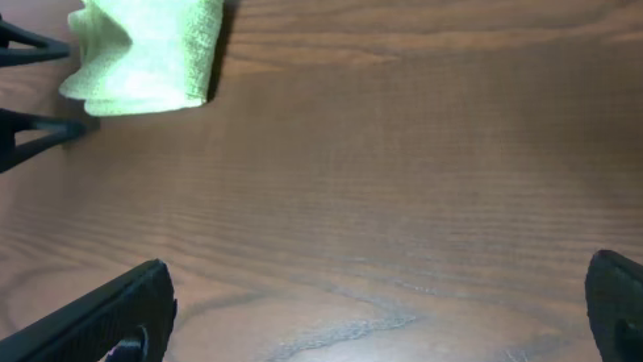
Prompt: What is the projected distance from the fingertips to the cloth at [146, 24] along the approach direction (inches)?
Response: 12.8 inches

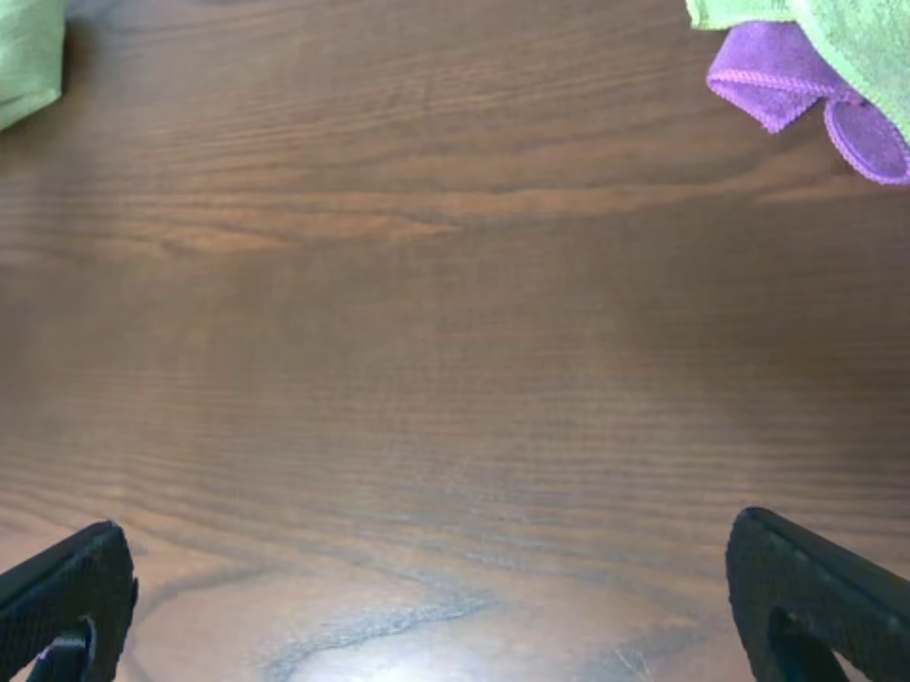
Prompt: What is the projected distance from the fingertips to the cloth at [772, 76] along the approach direction (inches)?
Response: 8.9 inches

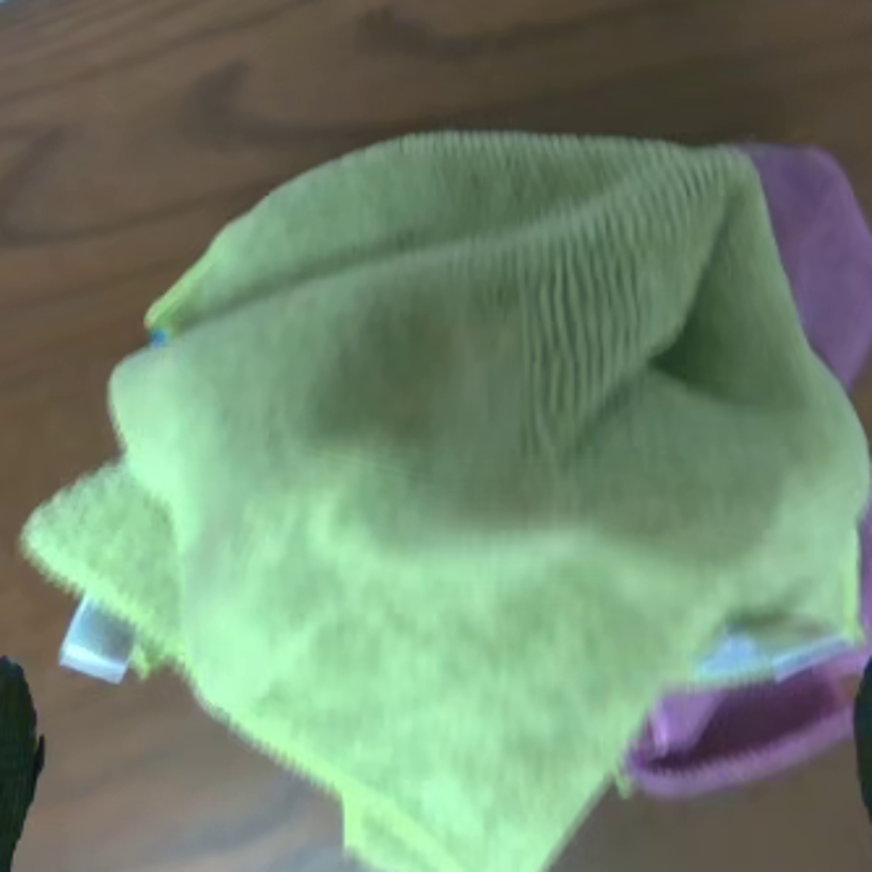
Prompt: What is the projected distance from the fingertips to the cloth at [492, 471] along the approach direction (inches)?
Response: 2.8 inches

